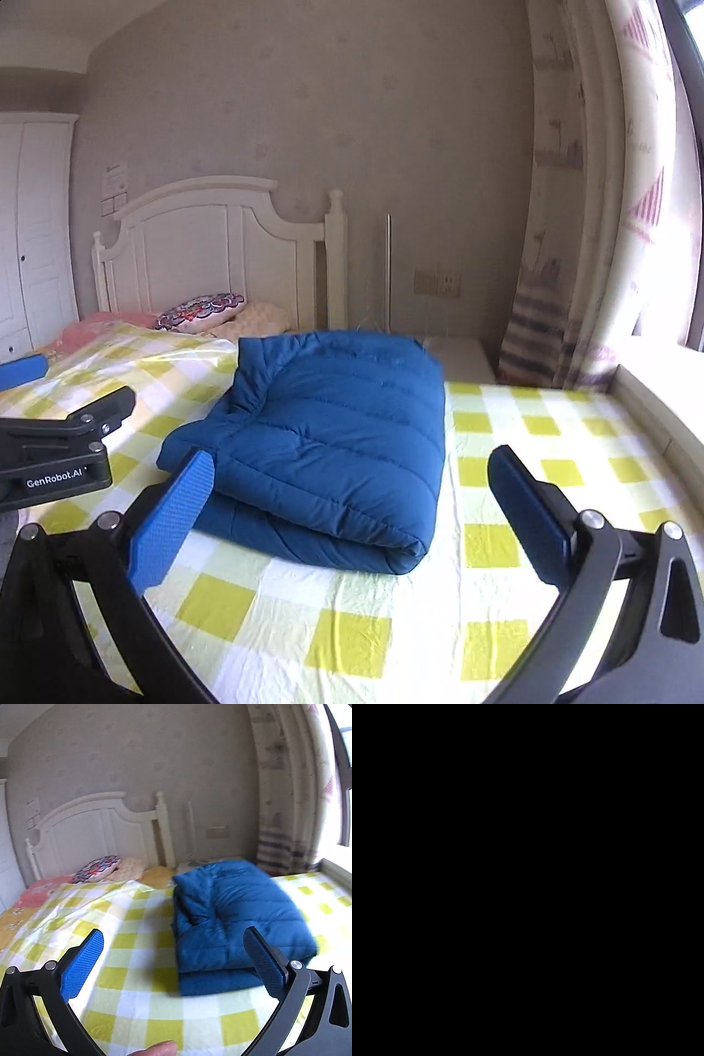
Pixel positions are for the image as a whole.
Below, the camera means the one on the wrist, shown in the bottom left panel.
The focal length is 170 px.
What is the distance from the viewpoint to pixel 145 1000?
238 mm

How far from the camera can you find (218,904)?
1.008 feet

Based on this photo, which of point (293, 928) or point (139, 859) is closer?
point (293, 928)

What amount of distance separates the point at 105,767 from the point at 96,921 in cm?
122.1

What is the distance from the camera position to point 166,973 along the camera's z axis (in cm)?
29.4

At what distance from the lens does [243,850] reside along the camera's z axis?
1267 millimetres

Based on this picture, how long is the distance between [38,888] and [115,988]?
1.433 metres

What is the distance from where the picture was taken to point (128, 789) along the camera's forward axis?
110.6 centimetres

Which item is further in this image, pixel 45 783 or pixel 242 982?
pixel 45 783

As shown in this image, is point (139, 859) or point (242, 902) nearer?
point (242, 902)

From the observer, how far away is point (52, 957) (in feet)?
0.919

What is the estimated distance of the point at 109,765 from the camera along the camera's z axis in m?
1.019

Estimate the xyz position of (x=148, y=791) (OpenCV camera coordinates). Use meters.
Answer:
(-0.203, -0.657, 1.113)

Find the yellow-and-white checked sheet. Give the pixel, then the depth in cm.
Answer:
[146,1007], 22.4 cm

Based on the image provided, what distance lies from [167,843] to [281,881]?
2.857 ft

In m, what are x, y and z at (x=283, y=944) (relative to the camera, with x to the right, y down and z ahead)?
(0.170, 0.102, 0.211)

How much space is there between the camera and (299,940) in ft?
0.687

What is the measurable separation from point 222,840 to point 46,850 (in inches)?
64.53
